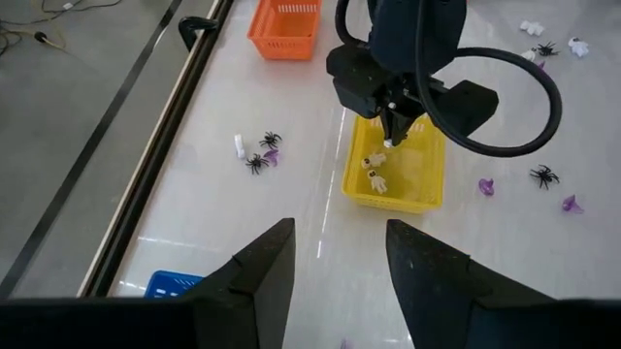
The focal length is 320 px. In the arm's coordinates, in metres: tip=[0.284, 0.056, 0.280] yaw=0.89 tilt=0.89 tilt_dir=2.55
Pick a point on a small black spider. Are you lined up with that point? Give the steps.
Small black spider: at (544, 174)
Going straight down, the gripper lands at: (351, 322)
Offset right in the image: about 0.263 m
Offset up in the image: about 0.172 m
Image right, in the arm's axes = (cos(yaw), sin(yaw)) = (cos(0.89), sin(0.89)) = (0.629, 0.777)
Image up, in the arm's axes = (-sin(yaw), cos(yaw)) = (-0.777, 0.629)
Move = offset right * image right + offset up * image up = 0.263 * (0.629, 0.777) + 0.172 * (-0.777, 0.629) = (0.032, 0.313) m
Target = tip + move = (0.284, 0.056) + (0.032, 0.313) = (0.316, 0.369) m
Length of the move = sqrt(0.032^2 + 0.313^2) = 0.315 m
Lined up (within 0.02 m)? 0.315 >= 0.02, so no
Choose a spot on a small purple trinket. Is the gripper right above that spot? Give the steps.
Small purple trinket: at (486, 184)
Going straight down, the gripper lands at: (351, 322)
Offset right in the image: about 0.185 m
Offset up in the image: about 0.162 m
Image right, in the arm's axes = (cos(yaw), sin(yaw)) = (cos(0.89), sin(0.89)) = (0.629, 0.777)
Image up, in the arm's axes = (-sin(yaw), cos(yaw)) = (-0.777, 0.629)
Move = offset right * image right + offset up * image up = 0.185 * (0.629, 0.777) + 0.162 * (-0.777, 0.629) = (-0.010, 0.246) m
Target = tip + move = (0.284, 0.056) + (-0.010, 0.246) = (0.274, 0.302) m
Length of the move = sqrt((-0.010)^2 + 0.246^2) = 0.246 m
Lined up (within 0.02 m)? 0.246 >= 0.02, so no
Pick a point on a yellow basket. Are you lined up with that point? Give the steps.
Yellow basket: at (410, 170)
Going straight down, the gripper lands at: (351, 322)
Offset right in the image: about 0.091 m
Offset up in the image: about 0.187 m
Image right, in the arm's axes = (cos(yaw), sin(yaw)) = (cos(0.89), sin(0.89)) = (0.629, 0.777)
Image up, in the arm's axes = (-sin(yaw), cos(yaw)) = (-0.777, 0.629)
Move = offset right * image right + offset up * image up = 0.091 * (0.629, 0.777) + 0.187 * (-0.777, 0.629) = (-0.088, 0.188) m
Target = tip + move = (0.284, 0.056) + (-0.088, 0.188) = (0.196, 0.244) m
Length of the move = sqrt((-0.088)^2 + 0.188^2) = 0.208 m
Lined up (within 0.02 m)? 0.208 >= 0.02, so no
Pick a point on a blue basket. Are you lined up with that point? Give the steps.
Blue basket: at (171, 284)
Going straight down, the gripper lands at: (351, 322)
Offset right in the image: about -0.203 m
Offset up in the image: about 0.036 m
Image right, in the arm's axes = (cos(yaw), sin(yaw)) = (cos(0.89), sin(0.89)) = (0.629, 0.777)
Image up, in the arm's axes = (-sin(yaw), cos(yaw)) = (-0.777, 0.629)
Move = offset right * image right + offset up * image up = -0.203 * (0.629, 0.777) + 0.036 * (-0.777, 0.629) = (-0.156, -0.135) m
Target = tip + move = (0.284, 0.056) + (-0.156, -0.135) = (0.128, -0.079) m
Length of the move = sqrt((-0.156)^2 + (-0.135)^2) = 0.206 m
Lined up (within 0.02 m)? 0.206 >= 0.02, so no
